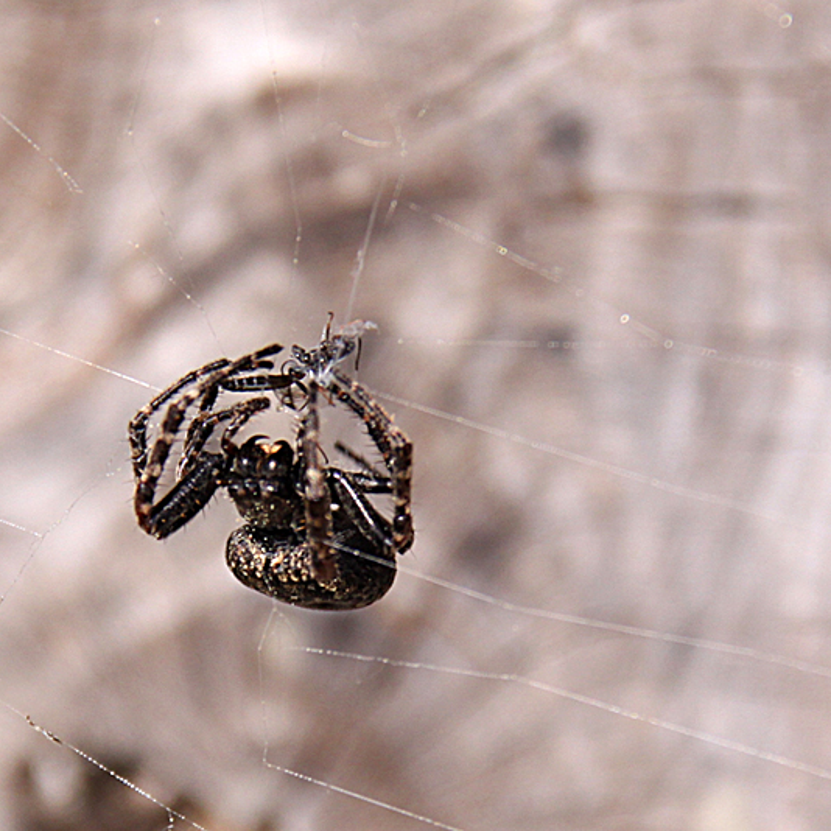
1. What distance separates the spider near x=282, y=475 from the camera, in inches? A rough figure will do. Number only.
2
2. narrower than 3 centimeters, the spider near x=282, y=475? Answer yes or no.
yes
